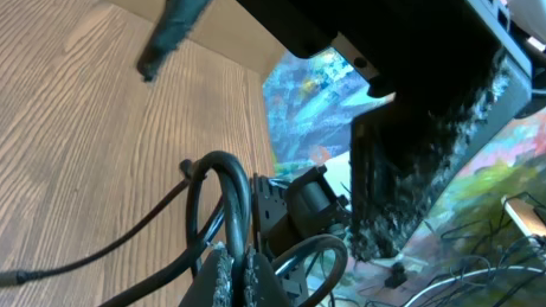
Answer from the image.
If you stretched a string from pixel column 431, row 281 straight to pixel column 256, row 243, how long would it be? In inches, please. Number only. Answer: 59
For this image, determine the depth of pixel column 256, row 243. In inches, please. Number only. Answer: 23
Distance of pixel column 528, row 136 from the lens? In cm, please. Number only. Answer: 130
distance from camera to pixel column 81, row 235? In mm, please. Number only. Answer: 437
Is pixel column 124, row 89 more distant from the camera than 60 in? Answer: No.
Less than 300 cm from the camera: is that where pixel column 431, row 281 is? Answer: Yes.
